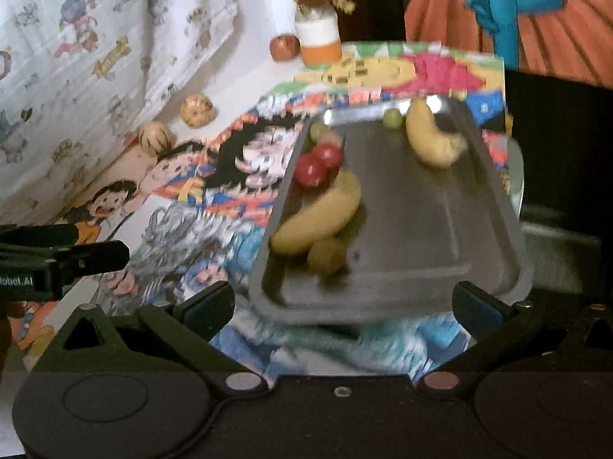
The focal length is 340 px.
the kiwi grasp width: 2.8 cm
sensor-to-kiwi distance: 24.1 cm
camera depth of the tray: 25.0 cm
